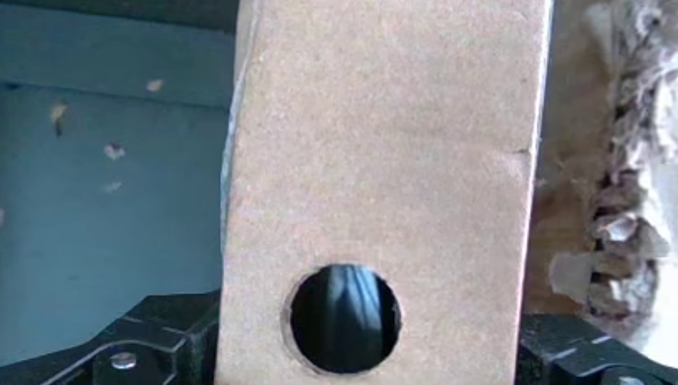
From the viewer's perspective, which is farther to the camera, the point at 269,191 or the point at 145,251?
the point at 145,251

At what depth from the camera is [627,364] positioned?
0.119 meters

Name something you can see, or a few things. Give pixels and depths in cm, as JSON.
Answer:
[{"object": "box", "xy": [390, 113], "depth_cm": 12.0}]

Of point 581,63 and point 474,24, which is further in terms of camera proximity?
point 581,63

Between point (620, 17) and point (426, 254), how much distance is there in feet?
0.315

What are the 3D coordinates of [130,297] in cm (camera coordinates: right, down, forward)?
(-10.6, 5.4, 35.9)

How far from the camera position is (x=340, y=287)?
0.120 metres

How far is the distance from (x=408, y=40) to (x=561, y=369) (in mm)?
59

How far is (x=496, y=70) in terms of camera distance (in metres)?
0.120

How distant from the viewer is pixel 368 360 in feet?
0.395

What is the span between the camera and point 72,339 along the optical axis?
355mm

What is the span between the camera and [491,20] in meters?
0.121

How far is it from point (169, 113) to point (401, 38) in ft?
0.847

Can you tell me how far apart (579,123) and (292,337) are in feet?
0.347

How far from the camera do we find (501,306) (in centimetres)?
12.0

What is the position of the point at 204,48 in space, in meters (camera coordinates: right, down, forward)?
(-0.066, -0.070, 0.359)

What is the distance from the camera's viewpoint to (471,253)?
0.394ft

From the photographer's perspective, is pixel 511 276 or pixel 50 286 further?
pixel 50 286
